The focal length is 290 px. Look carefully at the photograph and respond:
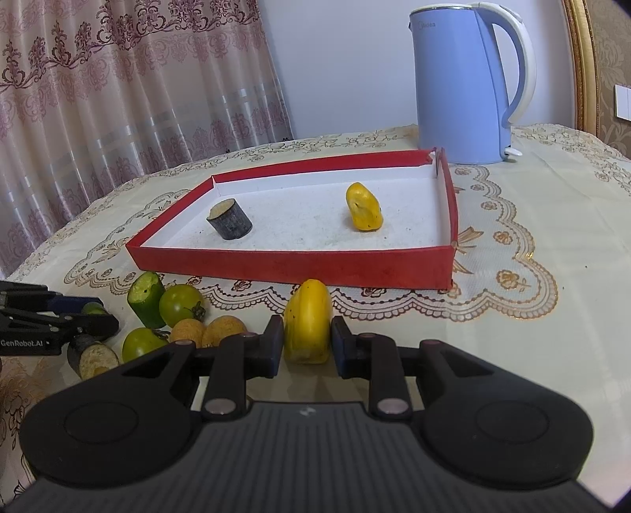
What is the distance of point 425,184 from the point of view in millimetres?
305

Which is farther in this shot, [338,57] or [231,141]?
[231,141]

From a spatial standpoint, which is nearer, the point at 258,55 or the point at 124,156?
the point at 124,156

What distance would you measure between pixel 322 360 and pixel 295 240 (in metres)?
0.154

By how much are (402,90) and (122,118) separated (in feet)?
3.413

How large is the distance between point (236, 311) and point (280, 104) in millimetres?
1354

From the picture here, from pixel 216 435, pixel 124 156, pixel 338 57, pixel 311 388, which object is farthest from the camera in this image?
pixel 338 57

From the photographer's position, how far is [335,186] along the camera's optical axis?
0.352m

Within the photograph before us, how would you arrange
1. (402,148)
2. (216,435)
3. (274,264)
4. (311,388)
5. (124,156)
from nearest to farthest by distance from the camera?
(216,435) < (311,388) < (274,264) < (402,148) < (124,156)

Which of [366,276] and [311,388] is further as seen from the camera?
[366,276]

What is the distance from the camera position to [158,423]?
46 millimetres

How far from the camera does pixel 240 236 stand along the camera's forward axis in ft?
0.974

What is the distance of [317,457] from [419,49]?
45.5 cm

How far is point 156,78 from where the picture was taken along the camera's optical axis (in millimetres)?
885

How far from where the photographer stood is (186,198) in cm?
37.3

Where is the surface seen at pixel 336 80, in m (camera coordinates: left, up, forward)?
(-0.126, 0.710, 1.081)

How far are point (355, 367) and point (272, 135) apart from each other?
144.7cm

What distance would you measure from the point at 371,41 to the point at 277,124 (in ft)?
2.138

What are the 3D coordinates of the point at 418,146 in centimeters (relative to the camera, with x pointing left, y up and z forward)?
(-18.3, 16.9, 43.4)

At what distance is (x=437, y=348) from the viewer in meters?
0.080

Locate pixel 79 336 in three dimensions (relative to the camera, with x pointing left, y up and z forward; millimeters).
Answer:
(172, -65, 166)

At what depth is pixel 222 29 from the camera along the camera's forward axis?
1002 millimetres

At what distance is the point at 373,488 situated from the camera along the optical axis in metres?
0.035
